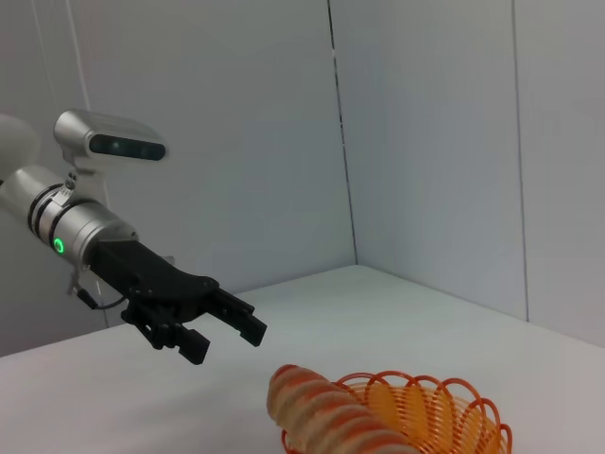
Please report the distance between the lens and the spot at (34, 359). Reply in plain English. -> Looking through the camera, the spot at (34, 359) is about 0.750 meters away.
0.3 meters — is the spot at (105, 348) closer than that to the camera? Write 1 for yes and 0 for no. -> 0
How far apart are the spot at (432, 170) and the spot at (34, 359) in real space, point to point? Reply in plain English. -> Measured point to point, the spot at (432, 170) and the spot at (34, 359) are 0.574 meters apart.
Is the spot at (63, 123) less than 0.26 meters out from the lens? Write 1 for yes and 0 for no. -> 0
